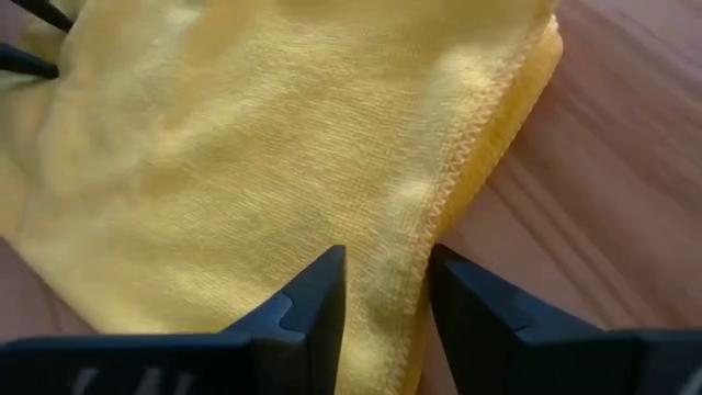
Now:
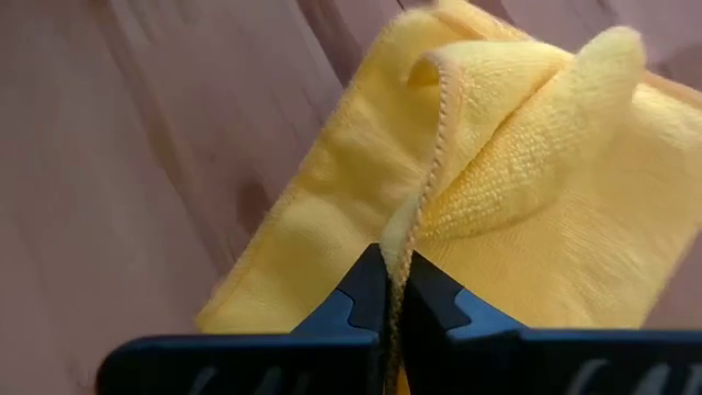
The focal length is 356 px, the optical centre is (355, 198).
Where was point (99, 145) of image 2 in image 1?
out of view
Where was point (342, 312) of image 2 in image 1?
on the gripper
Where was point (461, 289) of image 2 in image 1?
on the gripper
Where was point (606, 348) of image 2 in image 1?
on the gripper
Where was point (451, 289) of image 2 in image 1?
on the gripper
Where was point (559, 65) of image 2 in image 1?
out of view
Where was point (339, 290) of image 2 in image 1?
on the gripper
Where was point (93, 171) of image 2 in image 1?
out of view
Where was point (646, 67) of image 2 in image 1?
out of view
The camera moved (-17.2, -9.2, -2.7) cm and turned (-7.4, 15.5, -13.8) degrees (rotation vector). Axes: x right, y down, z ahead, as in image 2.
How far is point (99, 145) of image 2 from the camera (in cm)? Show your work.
Same point in image 1: out of view, so can't triangulate
Estimated depth ≈ 17.9 cm
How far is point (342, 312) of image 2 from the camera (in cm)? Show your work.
Same point in image 1: it moves with the camera, so can't triangulate
Estimated depth ≈ 6.5 cm
